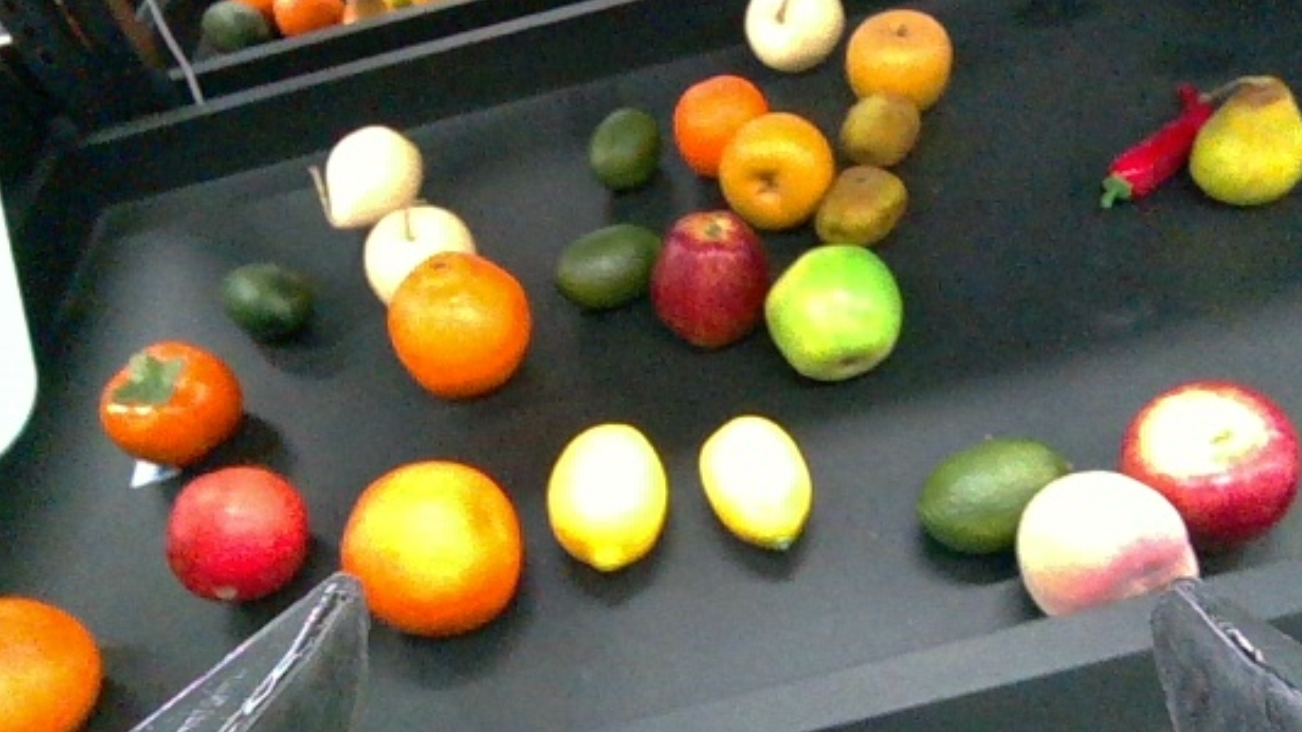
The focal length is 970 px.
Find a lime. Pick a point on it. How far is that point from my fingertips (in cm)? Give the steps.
Where the fingertips would meet: pixel (749, 615), depth ≈ 10.0 cm
Lime: pixel (991, 496), depth ≈ 50.1 cm
Ahead = object depth - fingertip depth = 50.1 - 10.0 = 40.1 cm
Right of the fingertips ≈ 15.6 cm
Down from the fingertips ≈ 2.9 cm
Distance = √(ahead² + right² + down²) = √(40.1² + 15.6² + 2.9²) = 43.1 cm
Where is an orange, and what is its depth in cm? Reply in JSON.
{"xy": [432, 550], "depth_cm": 51.2}
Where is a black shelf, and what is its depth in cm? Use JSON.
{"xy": [1064, 267], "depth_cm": 66.4}
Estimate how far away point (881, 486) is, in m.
0.57
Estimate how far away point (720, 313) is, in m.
0.64
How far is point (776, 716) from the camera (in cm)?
42.2
